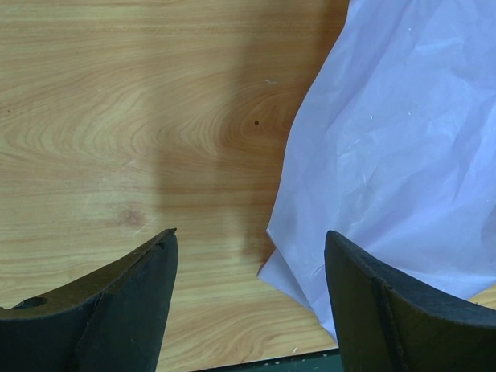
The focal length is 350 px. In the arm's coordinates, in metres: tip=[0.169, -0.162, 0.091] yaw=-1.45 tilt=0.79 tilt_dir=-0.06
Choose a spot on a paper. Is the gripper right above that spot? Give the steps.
Paper: pixel (435, 168)
Going straight down, the gripper lands at: (227, 207)
Gap right in the picture ≈ 0.109 m
Gap up in the picture ≈ 0.030 m
Picture right, in the arm's axes = (cos(yaw), sin(yaw)) = (cos(-1.45), sin(-1.45)) = (0.121, -0.993)
Picture up, in the arm's axes = (-sin(yaw), cos(yaw)) = (0.993, 0.121)
Move = gap right × picture right + gap up × picture up = 0.109 × (0.121, -0.993) + 0.030 × (0.993, 0.121) = (0.043, -0.105) m
Target = tip + move = (0.169, -0.162) + (0.043, -0.105) = (0.212, -0.267) m
Length of the move = √(0.043² + (-0.105)²) = 0.113 m
Lined up (within 0.02 m)? 0.113 ≥ 0.02, so no
